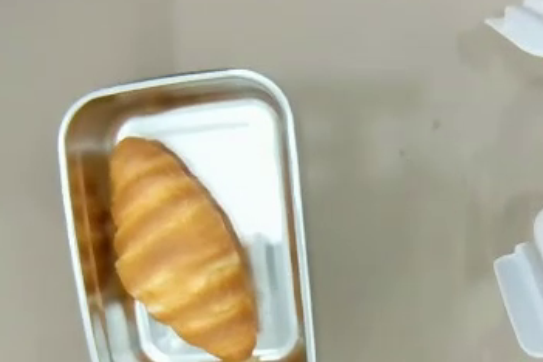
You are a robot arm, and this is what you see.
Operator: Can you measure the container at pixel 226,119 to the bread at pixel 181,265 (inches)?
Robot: ~3.6 in
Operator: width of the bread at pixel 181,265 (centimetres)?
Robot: ~6.8 cm
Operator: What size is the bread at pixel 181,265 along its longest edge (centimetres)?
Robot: ~14.2 cm
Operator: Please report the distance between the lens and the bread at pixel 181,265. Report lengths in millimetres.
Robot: ~295 mm
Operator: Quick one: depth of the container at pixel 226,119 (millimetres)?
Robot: ~319 mm
